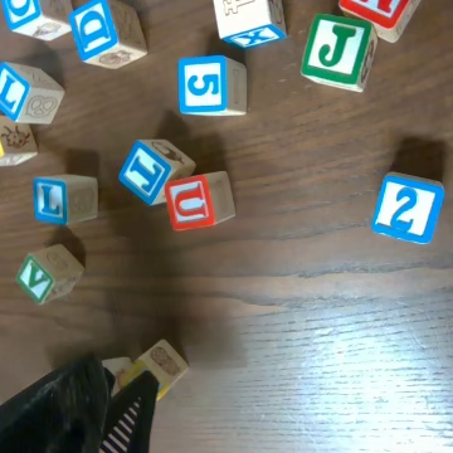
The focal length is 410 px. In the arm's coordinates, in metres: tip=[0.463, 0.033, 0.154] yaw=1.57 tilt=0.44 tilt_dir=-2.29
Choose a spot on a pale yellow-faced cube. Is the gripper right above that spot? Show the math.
Pale yellow-faced cube: pixel (3, 144)
Where the gripper would land: (359, 246)
Error right in the picture ≈ -0.249 m
Error up in the picture ≈ 0.062 m
Picture right, in the arm's axes = (cos(yaw), sin(yaw)) = (cos(1.57), sin(1.57)) = (0.001, 1.000)
Picture up, in the arm's axes = (-sin(yaw), cos(yaw)) = (-1.000, 0.001)
Move = error right * picture right + error up * picture up = -0.249 * (0.001, 1.000) + 0.062 * (-1.000, 0.001) = (-0.062, -0.249) m
Goal = tip + move = (0.463, 0.033) + (-0.062, -0.249) = (0.401, -0.216) m
Length of the move = sqrt((-0.062)^2 + (-0.249)^2) = 0.257 m
Lined up (within 0.02 m)? 0.257 >= 0.02, so no
